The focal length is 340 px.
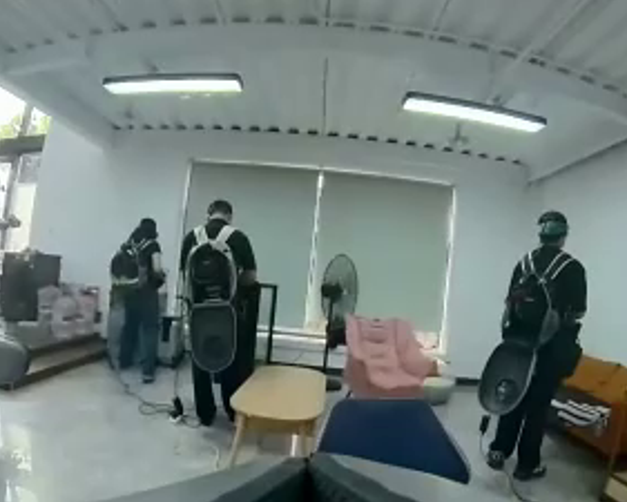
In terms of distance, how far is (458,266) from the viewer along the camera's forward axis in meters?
4.01

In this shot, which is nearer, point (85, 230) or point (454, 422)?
point (454, 422)

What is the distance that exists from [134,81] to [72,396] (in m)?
2.58

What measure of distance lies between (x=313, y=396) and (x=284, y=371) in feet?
1.77

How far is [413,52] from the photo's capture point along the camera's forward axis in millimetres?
2162

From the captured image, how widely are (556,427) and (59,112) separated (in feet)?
18.98

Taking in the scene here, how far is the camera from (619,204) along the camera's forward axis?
8.360ft

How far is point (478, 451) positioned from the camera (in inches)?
80.16

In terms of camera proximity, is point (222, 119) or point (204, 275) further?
point (222, 119)

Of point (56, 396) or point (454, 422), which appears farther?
point (454, 422)

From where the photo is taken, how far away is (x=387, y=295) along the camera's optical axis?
4.08 meters

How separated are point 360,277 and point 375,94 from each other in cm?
208.7

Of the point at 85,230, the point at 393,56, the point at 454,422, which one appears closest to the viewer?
the point at 393,56

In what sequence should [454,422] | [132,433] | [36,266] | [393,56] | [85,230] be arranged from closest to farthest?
[132,433]
[393,56]
[454,422]
[36,266]
[85,230]

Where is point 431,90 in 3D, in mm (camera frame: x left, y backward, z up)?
(-1050, -2838, 1455)

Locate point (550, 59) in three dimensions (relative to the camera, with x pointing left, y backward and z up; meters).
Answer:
(-1.724, -2.055, 1.453)

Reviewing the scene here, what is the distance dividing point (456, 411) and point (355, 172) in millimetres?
2930

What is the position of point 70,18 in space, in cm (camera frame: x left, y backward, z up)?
(181.2, -198.9, 180.1)

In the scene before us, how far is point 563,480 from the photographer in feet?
5.07

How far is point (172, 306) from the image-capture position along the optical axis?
4031mm

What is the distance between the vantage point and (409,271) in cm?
408.9

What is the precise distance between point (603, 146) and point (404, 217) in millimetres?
2311

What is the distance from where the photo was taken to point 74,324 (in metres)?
3.47
